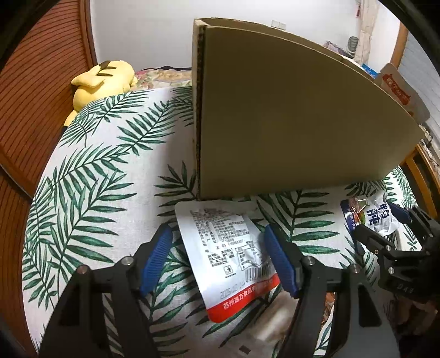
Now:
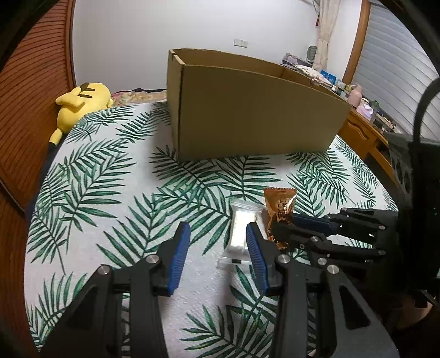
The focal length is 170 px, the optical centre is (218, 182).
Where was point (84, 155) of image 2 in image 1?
[74, 168]
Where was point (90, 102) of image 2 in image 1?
[110, 81]
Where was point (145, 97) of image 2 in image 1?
[174, 75]
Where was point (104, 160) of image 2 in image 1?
[95, 182]
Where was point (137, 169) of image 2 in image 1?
[136, 206]
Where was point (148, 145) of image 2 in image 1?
[157, 162]
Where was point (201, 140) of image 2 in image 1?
[239, 175]
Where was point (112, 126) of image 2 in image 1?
[114, 123]
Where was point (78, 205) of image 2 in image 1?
[65, 250]
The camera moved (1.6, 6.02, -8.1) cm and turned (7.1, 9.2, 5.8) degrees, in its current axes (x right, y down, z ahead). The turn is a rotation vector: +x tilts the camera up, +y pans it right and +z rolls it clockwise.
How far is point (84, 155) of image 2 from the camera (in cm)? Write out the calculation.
Same point in image 1: (74, 168)
Lens distortion: too large to triangulate
Depth ≈ 19.5 cm
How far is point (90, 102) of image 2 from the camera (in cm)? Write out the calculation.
Same point in image 1: (110, 81)
Lens distortion: too large to triangulate
Depth ≈ 59.8 cm
